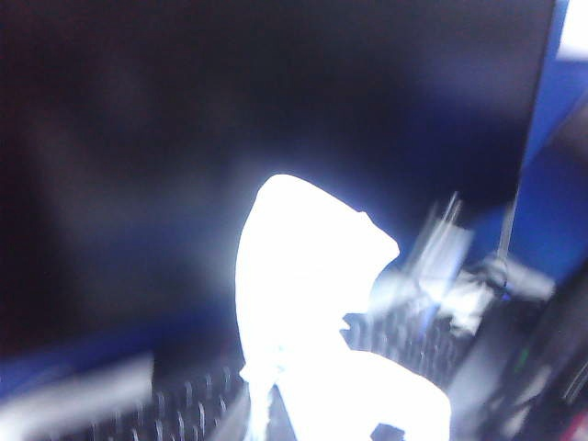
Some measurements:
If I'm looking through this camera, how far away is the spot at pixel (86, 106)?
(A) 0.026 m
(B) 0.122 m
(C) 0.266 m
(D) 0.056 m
C
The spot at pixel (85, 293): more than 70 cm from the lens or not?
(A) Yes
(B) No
B
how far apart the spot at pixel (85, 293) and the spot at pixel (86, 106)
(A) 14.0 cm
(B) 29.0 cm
A
